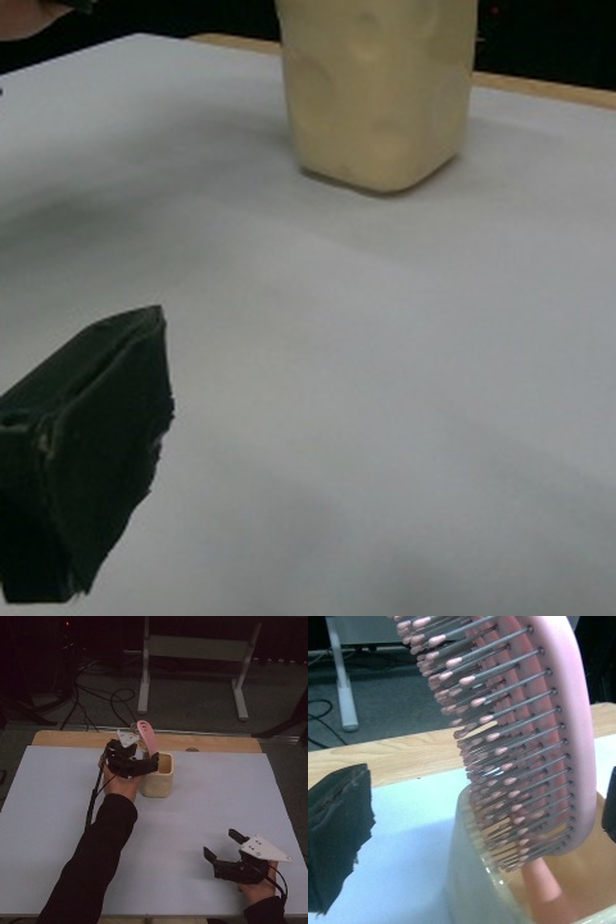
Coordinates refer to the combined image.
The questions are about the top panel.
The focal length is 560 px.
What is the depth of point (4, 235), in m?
0.296
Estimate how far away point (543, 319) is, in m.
0.221
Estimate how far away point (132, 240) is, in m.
0.285
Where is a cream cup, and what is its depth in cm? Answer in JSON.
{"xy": [378, 88], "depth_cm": 26.0}
